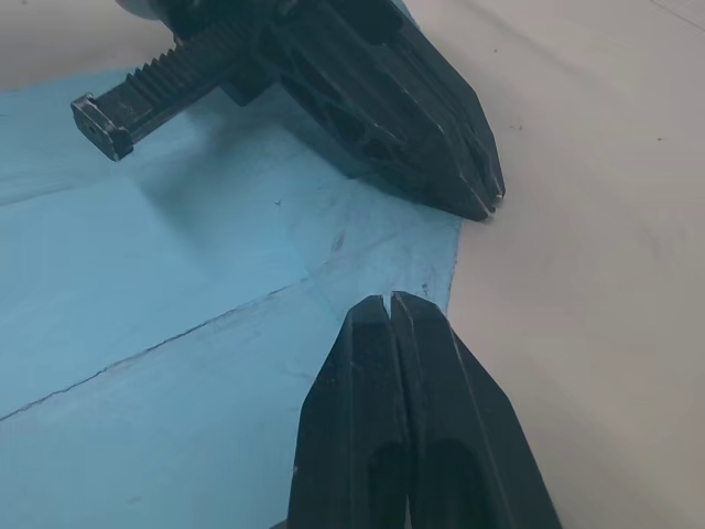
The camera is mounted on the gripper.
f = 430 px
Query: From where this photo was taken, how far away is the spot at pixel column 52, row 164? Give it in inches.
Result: Roughly 4.8 in.
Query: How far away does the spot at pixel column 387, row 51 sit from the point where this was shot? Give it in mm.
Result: Roughly 98 mm.
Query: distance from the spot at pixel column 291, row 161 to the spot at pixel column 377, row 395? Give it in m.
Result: Roughly 0.084 m.
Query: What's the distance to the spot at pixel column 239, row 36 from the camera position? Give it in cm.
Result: Roughly 10.7 cm.
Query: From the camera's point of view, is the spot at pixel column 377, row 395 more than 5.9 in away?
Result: No.
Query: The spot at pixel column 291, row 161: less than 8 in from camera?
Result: Yes.
